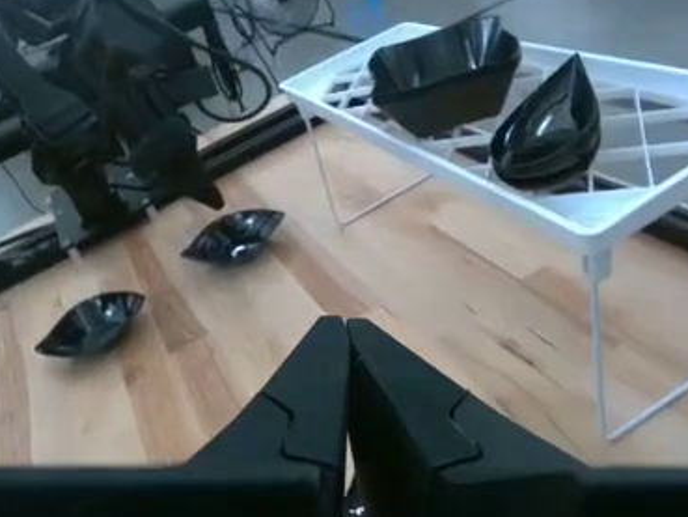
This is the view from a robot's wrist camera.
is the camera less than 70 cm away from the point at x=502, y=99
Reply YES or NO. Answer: YES
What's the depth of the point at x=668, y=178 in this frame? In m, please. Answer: about 0.286 m
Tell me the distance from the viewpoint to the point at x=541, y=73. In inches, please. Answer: about 15.7 in
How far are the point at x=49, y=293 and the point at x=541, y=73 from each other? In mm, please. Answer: about 523 mm
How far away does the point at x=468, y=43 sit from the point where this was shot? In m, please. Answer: about 0.393 m
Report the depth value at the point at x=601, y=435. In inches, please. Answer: about 14.3 in
